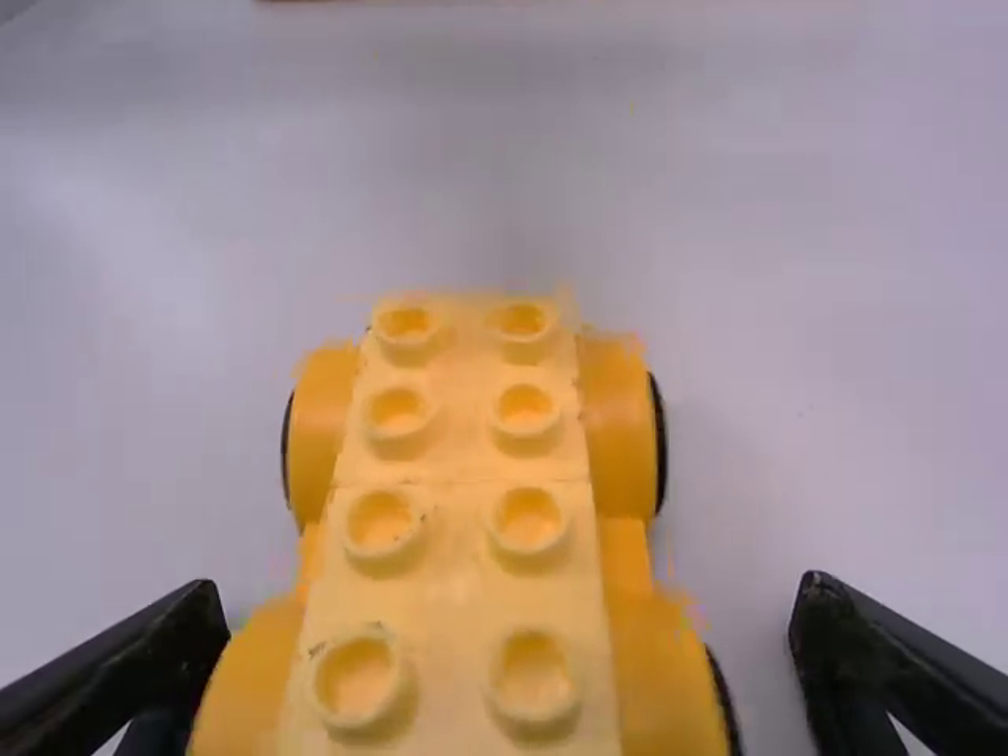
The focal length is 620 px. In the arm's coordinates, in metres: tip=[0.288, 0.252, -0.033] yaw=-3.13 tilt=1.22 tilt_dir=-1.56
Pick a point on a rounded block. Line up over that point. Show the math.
Rounded block: pixel (533, 693)
Where the gripper would land: (510, 611)
Gap right in the image ≈ 0.003 m
Gap up in the image ≈ -0.021 m
Image right, in the arm's axes = (cos(yaw), sin(yaw)) = (cos(-3.13), sin(-3.13)) = (-1.000, -0.012)
Image up, in the arm's axes = (-sin(yaw), cos(yaw)) = (0.012, -1.000)
Move = gap right × image right + gap up × image up = 0.003 × (-1.000, -0.012) + (-0.021) × (0.012, -1.000) = (-0.003, 0.021) m
Target = tip + move = (0.288, 0.252) + (-0.003, 0.021) = (0.285, 0.273) m
Length of the move = √((-0.003)² + 0.021²) = 0.021 m
Lined up before moving (within 0.02 m)? 0.021 ≥ 0.02, so no
